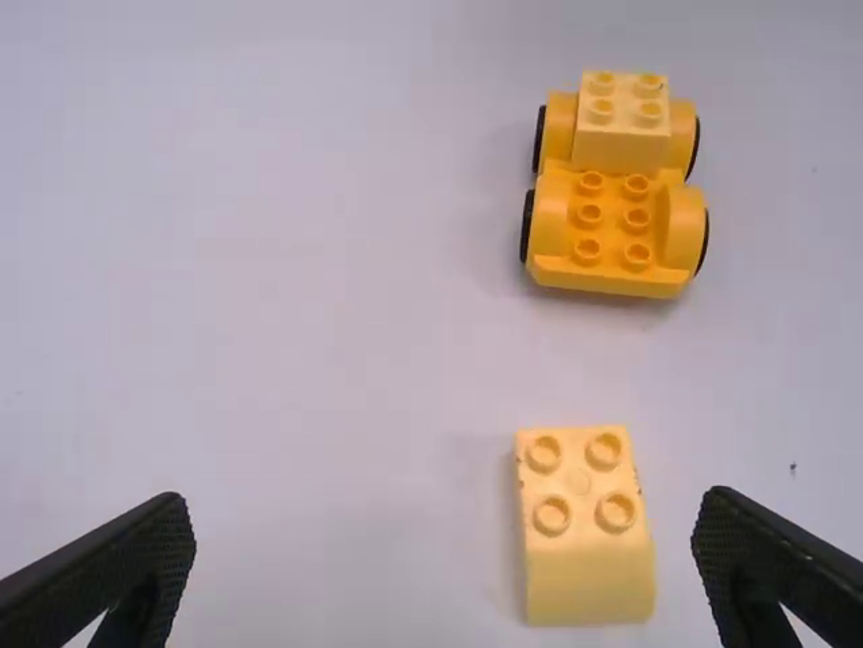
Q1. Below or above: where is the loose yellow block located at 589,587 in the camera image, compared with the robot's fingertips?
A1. In the camera image, the loose yellow block located at 589,587 is below the robot's fingertips.

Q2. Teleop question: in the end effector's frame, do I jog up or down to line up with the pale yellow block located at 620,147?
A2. Shift up.

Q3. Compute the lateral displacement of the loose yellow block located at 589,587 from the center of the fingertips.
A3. 37 mm to the right or so.

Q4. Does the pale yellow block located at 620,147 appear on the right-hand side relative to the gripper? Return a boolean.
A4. True

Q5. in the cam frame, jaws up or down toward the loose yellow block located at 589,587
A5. Down in the wrist-cam view.

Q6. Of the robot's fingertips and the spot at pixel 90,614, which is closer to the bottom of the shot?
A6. The spot at pixel 90,614 is closer to the bottom edge than the robot's fingertips.

